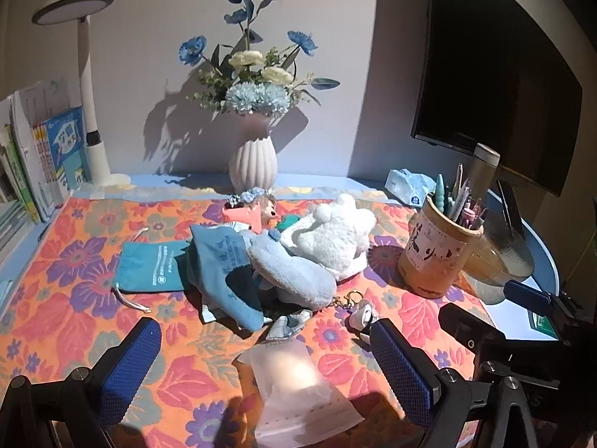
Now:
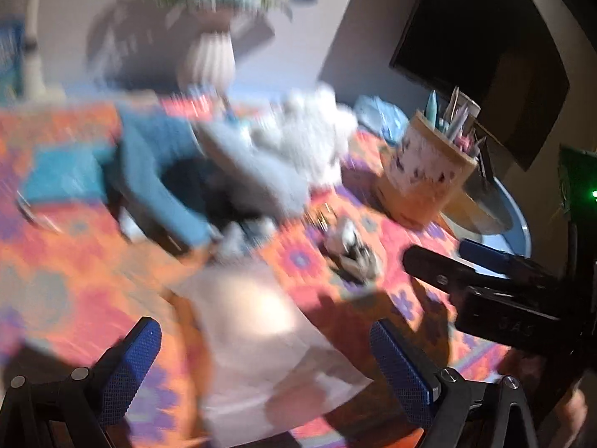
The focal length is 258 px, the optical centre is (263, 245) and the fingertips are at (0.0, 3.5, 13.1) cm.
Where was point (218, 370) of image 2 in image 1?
[265, 409]
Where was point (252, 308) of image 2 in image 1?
[290, 370]
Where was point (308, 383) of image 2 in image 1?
[325, 418]
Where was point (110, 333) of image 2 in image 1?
[192, 385]
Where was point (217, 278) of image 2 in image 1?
[267, 351]
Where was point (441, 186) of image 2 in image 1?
[450, 260]
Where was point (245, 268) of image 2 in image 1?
[286, 344]
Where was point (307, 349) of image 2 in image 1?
[324, 398]
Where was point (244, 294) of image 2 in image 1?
[285, 361]
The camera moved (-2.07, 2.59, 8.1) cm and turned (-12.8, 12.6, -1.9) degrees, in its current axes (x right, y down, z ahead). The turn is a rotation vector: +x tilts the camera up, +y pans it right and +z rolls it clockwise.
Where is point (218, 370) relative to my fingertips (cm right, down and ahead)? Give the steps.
Same point in image 1: (265, 409)
Lens distortion: too large to triangulate
Estimated depth ~ 11.7 cm
Right of the camera ~ -2.2 cm
Down from the camera ~ 6.3 cm
From the fingertips = (right, down, depth) - fingertips = (-2.2, 6.3, 11.7) - (0.0, 3.5, 13.1) = (-2.2, 2.8, -1.4) cm
Between the fingers? no
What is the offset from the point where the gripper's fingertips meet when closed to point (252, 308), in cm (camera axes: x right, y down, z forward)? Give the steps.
Same point in image 1: (290, 370)
Lens distortion: too large to triangulate
Estimated depth ~ 13.5 cm
Right of the camera = (x - centre x) * depth / focal length = (252 - 263) * 13.5 / 258 = -0.6 cm
Down from the camera = (y - centre y) * depth / focal length = (308 - 245) * 13.5 / 258 = 3.3 cm
From the fingertips = (right, down, depth) - fingertips = (-0.6, 3.3, 13.5) - (0.0, 3.5, 13.1) = (-0.6, -0.2, 0.4) cm
Between the fingers? yes
